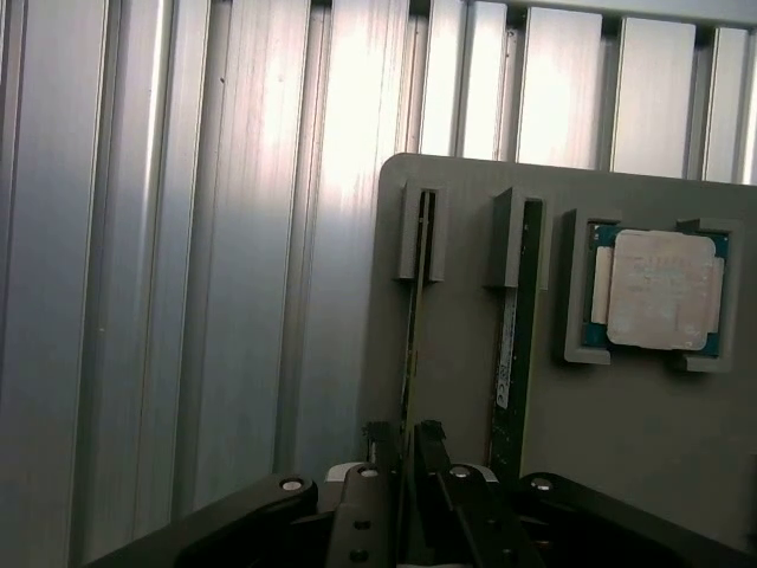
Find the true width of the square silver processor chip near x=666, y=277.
1.6 inches
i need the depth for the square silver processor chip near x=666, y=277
6.7 inches
